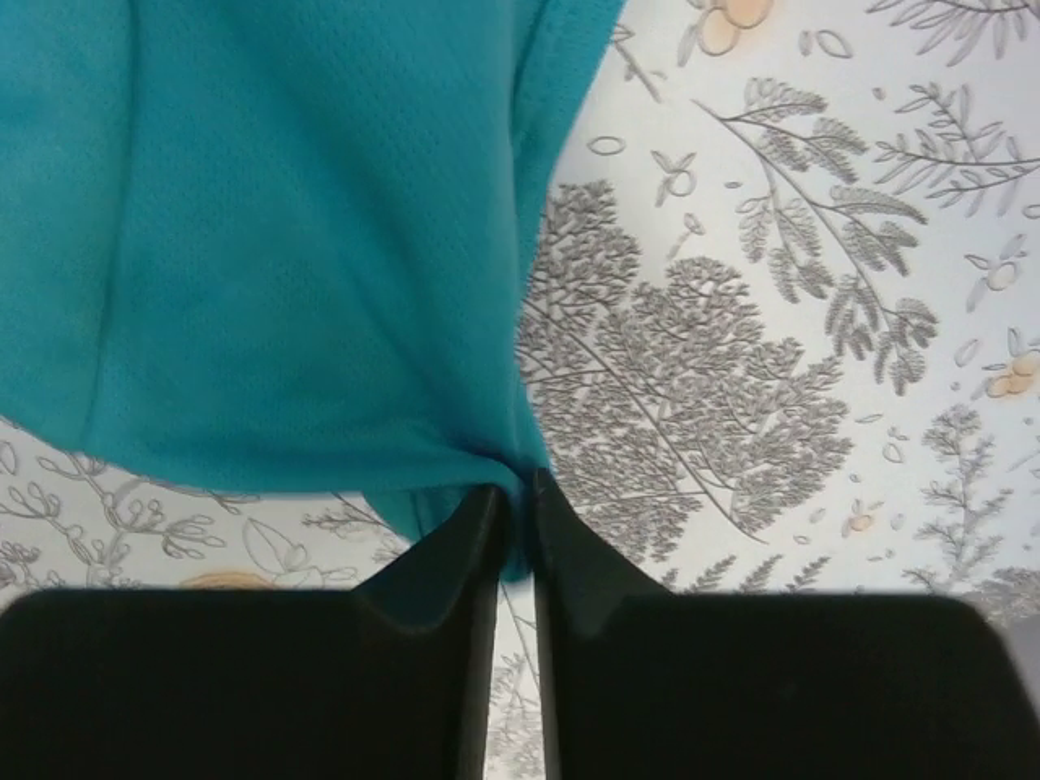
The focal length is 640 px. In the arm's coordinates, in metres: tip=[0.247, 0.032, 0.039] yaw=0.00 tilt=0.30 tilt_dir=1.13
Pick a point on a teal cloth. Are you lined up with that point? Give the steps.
Teal cloth: pixel (272, 202)
Spot straight below the gripper: (512, 468)
Gap right in the picture ≈ -0.048 m
Gap up in the picture ≈ 0.058 m
Picture right, in the arm's axes = (cos(yaw), sin(yaw)) = (cos(0.00), sin(0.00)) = (1.000, 0.000)
Picture up, in the arm's axes = (-sin(yaw), cos(yaw)) = (0.000, 1.000)
Move = gap right * picture right + gap up * picture up = -0.048 * (1.000, 0.000) + 0.058 * (0.000, 1.000) = (-0.048, 0.058) m
New position = tip + move = (0.247, 0.032) + (-0.048, 0.058) = (0.199, 0.090) m
Distance to move = sqrt((-0.048)^2 + 0.058^2) = 0.075 m
Lined up (within 0.02 m)? 0.075 >= 0.02, so no
